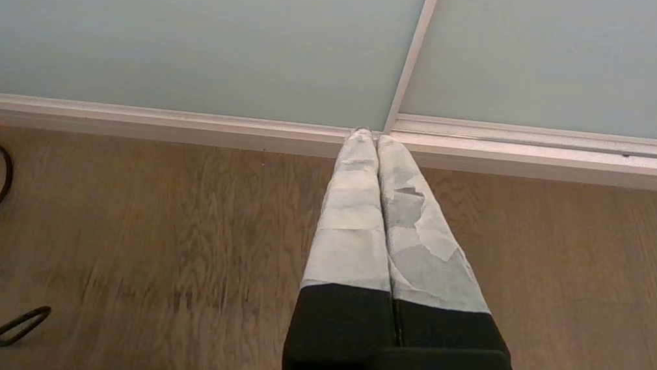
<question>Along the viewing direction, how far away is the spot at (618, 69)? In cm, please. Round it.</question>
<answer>58</answer>
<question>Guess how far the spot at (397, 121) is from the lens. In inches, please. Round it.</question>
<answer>28</answer>
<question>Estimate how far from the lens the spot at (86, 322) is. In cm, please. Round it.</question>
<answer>67</answer>
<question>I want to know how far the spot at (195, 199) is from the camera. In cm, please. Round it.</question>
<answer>76</answer>
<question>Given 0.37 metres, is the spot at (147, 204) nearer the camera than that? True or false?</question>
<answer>False.</answer>
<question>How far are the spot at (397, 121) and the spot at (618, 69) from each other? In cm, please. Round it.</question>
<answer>33</answer>
